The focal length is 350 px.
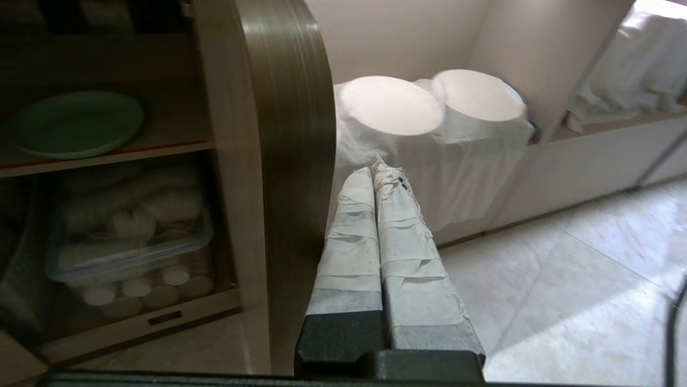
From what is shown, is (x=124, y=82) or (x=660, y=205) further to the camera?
(x=660, y=205)

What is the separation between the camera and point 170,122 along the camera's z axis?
25.97 inches

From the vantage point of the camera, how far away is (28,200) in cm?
76.2

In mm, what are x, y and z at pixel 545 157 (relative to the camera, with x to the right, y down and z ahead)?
(583, -112, 1004)

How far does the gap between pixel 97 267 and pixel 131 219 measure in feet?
0.41

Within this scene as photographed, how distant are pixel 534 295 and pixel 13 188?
54.58 inches

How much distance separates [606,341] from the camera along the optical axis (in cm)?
98.4

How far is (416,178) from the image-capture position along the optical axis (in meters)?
0.82

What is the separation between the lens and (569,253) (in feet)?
3.94

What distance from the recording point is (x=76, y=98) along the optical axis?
25.54 inches

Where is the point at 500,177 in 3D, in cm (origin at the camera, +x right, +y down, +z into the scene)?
(44.0, -5.3, 98.2)

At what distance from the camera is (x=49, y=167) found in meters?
0.54

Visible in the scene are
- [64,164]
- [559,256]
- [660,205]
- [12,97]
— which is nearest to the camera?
[64,164]

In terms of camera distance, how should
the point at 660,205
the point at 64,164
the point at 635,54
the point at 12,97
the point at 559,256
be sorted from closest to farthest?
1. the point at 64,164
2. the point at 12,97
3. the point at 635,54
4. the point at 559,256
5. the point at 660,205

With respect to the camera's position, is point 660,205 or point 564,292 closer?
point 564,292

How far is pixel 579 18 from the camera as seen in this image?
0.79 metres

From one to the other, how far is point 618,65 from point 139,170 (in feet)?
4.39

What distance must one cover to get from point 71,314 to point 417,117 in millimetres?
900

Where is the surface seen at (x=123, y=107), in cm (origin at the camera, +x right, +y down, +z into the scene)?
(-43.4, -17.1, 66.1)

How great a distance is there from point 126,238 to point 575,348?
1182 mm

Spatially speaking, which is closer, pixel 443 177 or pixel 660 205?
pixel 443 177

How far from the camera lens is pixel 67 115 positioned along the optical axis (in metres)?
0.63

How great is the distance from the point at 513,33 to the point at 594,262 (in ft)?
2.71
